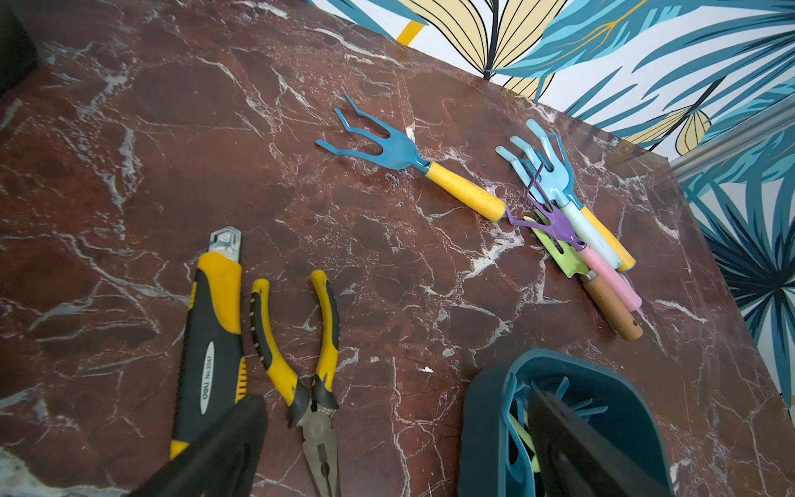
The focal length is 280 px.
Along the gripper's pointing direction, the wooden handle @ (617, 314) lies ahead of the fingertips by eight inches.
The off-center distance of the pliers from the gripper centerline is two inches left.
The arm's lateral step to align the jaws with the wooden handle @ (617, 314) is eleven inches right.
